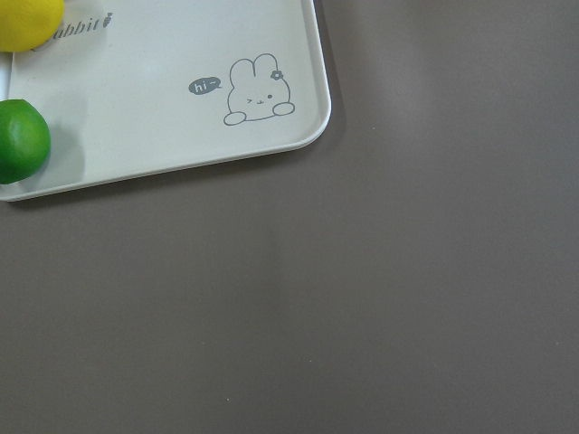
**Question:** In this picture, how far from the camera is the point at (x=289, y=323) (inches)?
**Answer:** 11.7 inches

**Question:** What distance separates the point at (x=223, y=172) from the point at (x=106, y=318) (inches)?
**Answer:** 5.7 inches

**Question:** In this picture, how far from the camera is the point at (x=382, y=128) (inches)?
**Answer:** 12.9 inches

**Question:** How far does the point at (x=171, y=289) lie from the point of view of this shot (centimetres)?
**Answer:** 31.9 centimetres

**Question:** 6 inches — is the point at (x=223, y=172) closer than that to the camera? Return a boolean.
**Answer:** False

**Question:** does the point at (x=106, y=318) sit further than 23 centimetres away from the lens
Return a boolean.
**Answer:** True

